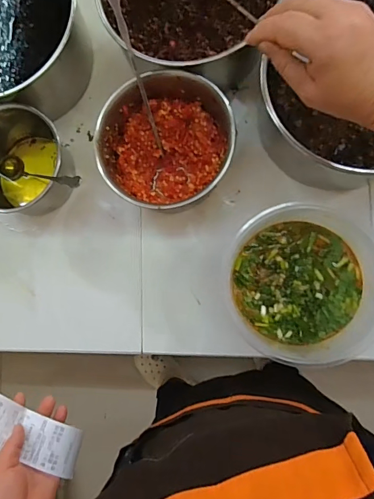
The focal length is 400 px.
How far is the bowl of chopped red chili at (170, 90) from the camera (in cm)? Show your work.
Opposite edges: (93, 140), (236, 140)
Physical size ≈ 18.0 cm
Apparent size = 236 - 93 = 143 px
Distance from the camera = focal length · physical size / apparent size = 400 · 18.0 / 143 = 50.3 cm
